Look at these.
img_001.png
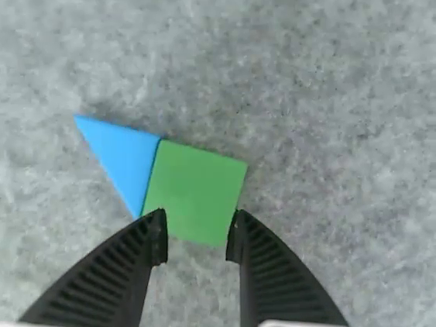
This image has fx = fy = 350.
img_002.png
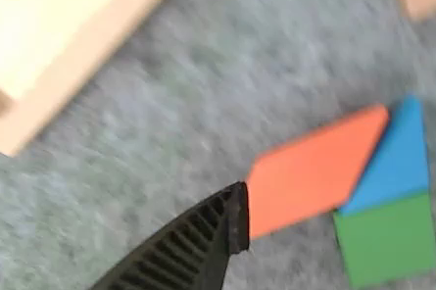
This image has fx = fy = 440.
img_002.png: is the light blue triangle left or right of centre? Right.
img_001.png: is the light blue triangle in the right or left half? Left.
